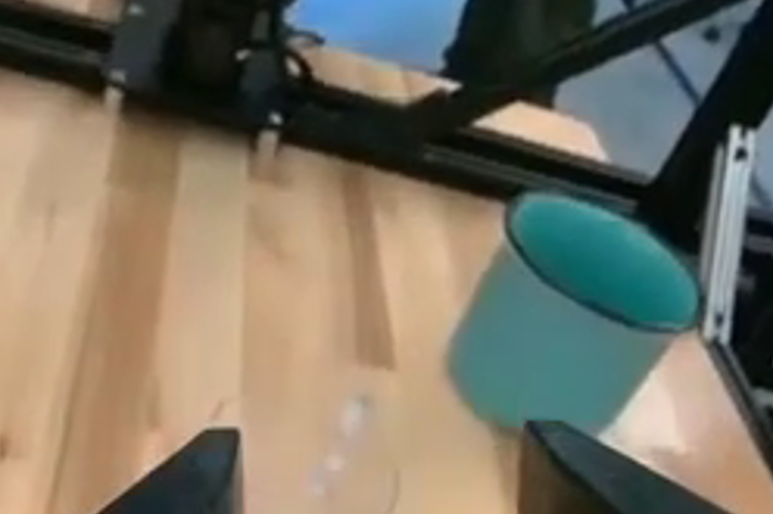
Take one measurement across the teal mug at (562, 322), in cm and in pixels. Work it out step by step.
Physical size ≈ 9.5 cm
Edges: (478, 286), (655, 362)
Size in the image = sqrt((655 - 478)^2 + (362 - 286)^2) = 193 px
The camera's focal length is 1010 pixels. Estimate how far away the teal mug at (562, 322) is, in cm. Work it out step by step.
Distance = focal length * physical size / size in the image = 1010 * 9.5 / 193 = 49.7 cm
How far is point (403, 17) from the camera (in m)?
3.163
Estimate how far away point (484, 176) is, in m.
0.732
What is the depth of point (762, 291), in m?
0.780
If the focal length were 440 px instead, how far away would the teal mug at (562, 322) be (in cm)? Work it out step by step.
Distance = focal length * physical size / size in the image = 440 * 9.5 / 193 = 21.7 cm
